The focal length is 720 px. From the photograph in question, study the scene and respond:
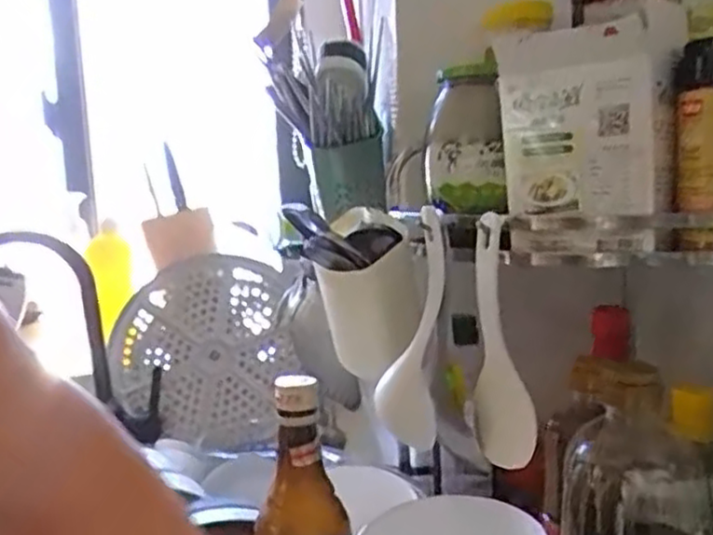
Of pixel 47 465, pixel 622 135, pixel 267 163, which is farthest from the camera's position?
pixel 267 163

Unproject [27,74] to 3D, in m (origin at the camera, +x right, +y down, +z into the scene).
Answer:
(-0.608, -0.358, 1.356)

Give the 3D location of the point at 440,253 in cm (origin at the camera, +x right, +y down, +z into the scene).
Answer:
(6.5, -1.1, 55.6)

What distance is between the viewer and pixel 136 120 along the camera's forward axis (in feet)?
4.363

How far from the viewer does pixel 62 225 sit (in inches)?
49.75

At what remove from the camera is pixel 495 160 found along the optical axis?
0.565 meters

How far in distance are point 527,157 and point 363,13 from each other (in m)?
0.502

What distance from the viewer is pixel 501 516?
0.526 m

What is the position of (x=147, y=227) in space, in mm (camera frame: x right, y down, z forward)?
(-358, -68, 1251)

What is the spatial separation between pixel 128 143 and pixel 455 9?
2.672 feet

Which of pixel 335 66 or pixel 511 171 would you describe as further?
pixel 335 66

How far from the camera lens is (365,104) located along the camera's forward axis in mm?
742

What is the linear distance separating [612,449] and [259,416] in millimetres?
717

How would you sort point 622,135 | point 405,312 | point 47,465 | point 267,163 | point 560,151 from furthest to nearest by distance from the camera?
point 267,163
point 405,312
point 560,151
point 622,135
point 47,465

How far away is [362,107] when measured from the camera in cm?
74.0

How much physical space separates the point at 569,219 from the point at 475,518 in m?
0.231

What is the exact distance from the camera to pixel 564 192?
533mm

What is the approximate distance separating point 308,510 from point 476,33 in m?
0.413

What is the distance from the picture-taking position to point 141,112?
1370 millimetres

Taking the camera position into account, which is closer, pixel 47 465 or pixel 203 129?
pixel 47 465

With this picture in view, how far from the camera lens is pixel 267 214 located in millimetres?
1244

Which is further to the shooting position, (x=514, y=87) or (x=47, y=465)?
(x=514, y=87)

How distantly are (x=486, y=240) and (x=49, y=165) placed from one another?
3.542ft
